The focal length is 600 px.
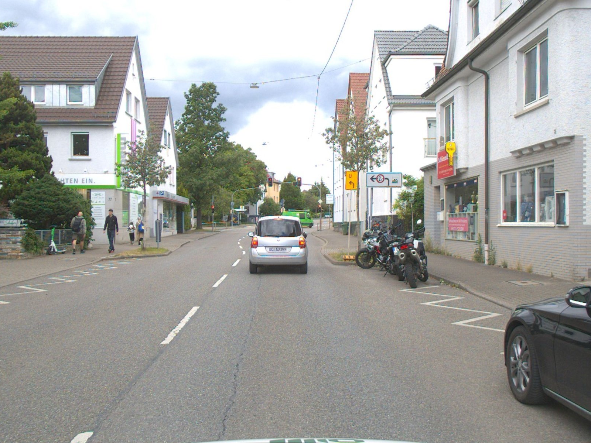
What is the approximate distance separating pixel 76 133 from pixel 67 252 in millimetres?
11073

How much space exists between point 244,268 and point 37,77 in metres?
23.0

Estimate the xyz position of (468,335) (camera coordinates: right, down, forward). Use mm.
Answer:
(2376, 1488, 8241)

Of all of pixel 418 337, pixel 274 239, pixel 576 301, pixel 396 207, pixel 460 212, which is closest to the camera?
pixel 576 301

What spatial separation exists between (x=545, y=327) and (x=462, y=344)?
284cm

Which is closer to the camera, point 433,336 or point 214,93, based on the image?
point 433,336

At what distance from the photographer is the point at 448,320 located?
930 centimetres

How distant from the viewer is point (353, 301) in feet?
36.9

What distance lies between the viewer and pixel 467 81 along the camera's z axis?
20407 millimetres

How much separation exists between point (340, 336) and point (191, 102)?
69.9m

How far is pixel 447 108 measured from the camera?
74.6 ft

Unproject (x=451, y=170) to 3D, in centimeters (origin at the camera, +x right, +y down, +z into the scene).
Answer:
(557, -176, 2136)

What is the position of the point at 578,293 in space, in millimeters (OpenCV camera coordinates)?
(1989, 485, 4231)

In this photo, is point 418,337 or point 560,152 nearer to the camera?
point 418,337

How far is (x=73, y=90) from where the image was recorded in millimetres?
34643

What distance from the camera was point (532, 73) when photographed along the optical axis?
51.3 feet

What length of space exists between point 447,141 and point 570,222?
9.85 metres

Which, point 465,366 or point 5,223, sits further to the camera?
point 5,223

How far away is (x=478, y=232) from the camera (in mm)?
19392

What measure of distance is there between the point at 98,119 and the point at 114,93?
2.28 meters

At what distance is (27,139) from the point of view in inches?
1101

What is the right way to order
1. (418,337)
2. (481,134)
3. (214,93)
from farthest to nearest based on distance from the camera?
(214,93)
(481,134)
(418,337)

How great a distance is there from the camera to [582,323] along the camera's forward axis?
169 inches
